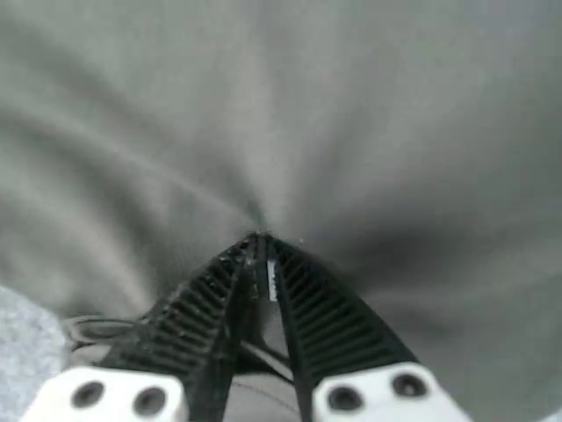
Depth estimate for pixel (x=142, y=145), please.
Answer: 11.3 cm
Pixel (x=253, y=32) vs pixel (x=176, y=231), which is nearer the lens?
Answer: Pixel (x=253, y=32)
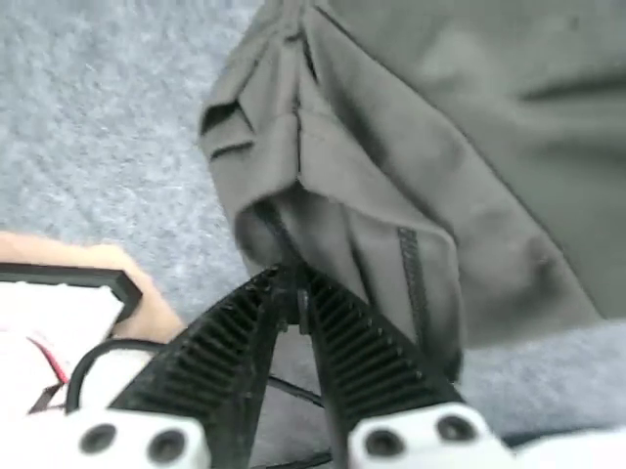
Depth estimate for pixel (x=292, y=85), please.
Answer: 12.3 cm
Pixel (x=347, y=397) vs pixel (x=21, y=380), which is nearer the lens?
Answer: Pixel (x=347, y=397)
